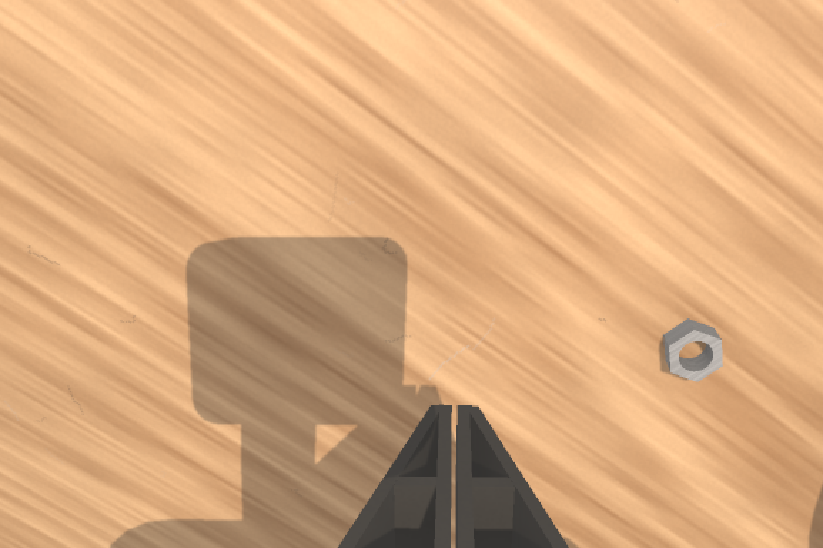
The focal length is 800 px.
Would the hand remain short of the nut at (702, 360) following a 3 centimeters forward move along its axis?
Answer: yes
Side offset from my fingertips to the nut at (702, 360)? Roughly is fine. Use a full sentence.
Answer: The off-center distance of the nut at (702, 360) from the gripper centerline is 6 centimeters to the right.
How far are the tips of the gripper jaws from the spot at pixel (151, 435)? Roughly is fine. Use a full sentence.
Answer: The Euclidean distance from the gripper fingertips to the spot at pixel (151, 435) is 11 centimeters.
